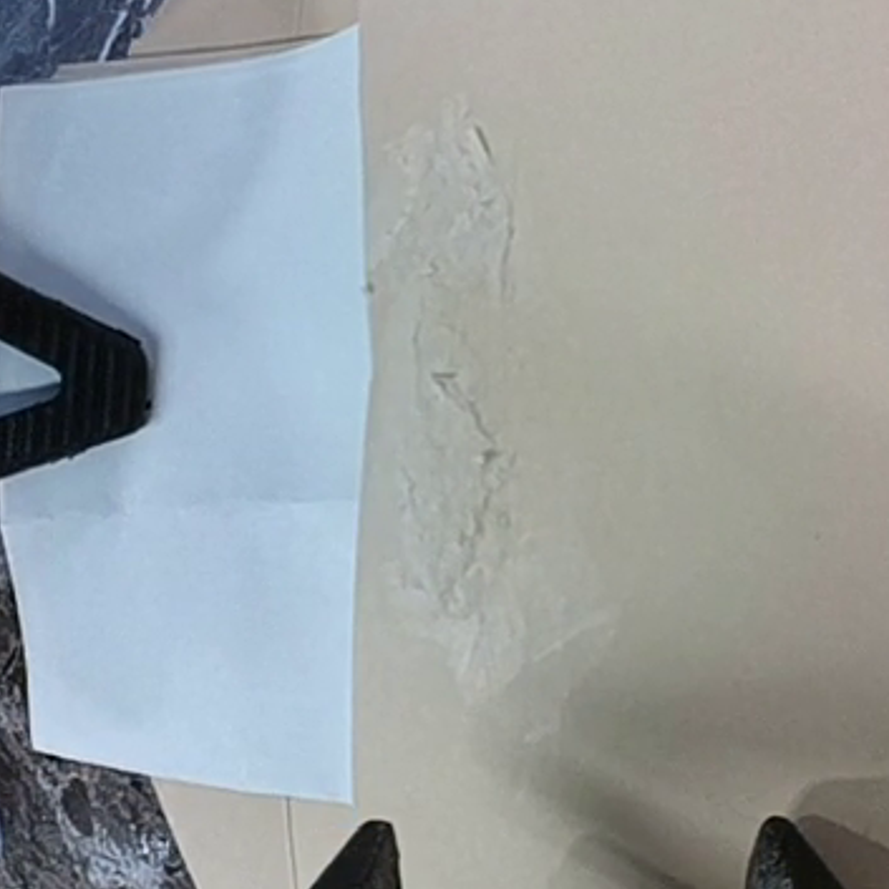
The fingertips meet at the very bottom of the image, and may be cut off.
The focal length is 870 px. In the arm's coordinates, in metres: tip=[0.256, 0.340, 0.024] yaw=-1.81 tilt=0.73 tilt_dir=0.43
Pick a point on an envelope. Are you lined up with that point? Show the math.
Envelope: at (671, 547)
Going straight down, the gripper lands at: (620, 829)
Offset right in the image ≈ 0.007 m
Offset up in the image ≈ 0.038 m
Image right, in the arm's axes = (cos(yaw), sin(yaw)) = (cos(-1.81), sin(-1.81)) = (-0.237, -0.972)
Image up, in the arm's axes = (-sin(yaw), cos(yaw)) = (0.972, -0.237)
Move = offset right * image right + offset up * image up = 0.007 * (-0.237, -0.972) + 0.038 * (0.972, -0.237) = (0.035, -0.016) m
Target = tip + move = (0.256, 0.340) + (0.035, -0.016) = (0.291, 0.324) m
Length of the move = sqrt(0.035^2 + (-0.016)^2) = 0.038 m
Lined up (within 0.02 m)? 0.038 >= 0.02, so no
